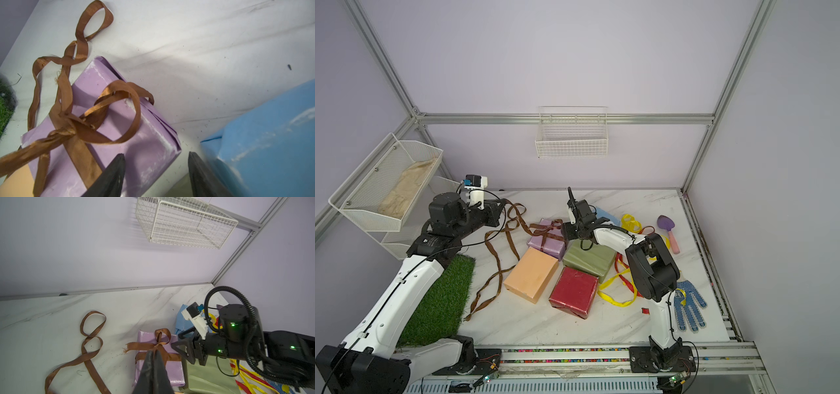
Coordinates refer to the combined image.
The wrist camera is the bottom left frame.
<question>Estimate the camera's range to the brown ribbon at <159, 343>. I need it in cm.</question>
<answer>33.8 cm</answer>
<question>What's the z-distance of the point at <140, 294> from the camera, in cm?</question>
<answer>57.3 cm</answer>
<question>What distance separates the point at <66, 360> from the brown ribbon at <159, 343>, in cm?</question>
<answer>28.0 cm</answer>
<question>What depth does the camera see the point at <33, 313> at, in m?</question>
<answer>0.378 m</answer>
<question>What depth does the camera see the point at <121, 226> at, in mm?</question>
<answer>379 mm</answer>
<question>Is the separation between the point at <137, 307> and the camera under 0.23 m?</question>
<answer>no</answer>
